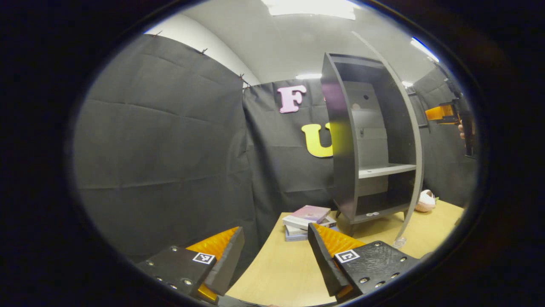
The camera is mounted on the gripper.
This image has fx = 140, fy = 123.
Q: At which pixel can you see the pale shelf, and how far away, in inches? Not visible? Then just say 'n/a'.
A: (385,169), 16.4 in
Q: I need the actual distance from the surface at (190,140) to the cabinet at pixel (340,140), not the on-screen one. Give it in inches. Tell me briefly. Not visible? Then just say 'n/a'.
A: Approximately 29.5 in.
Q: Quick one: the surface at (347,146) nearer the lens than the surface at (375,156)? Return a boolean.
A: true
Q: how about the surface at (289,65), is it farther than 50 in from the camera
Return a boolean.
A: true
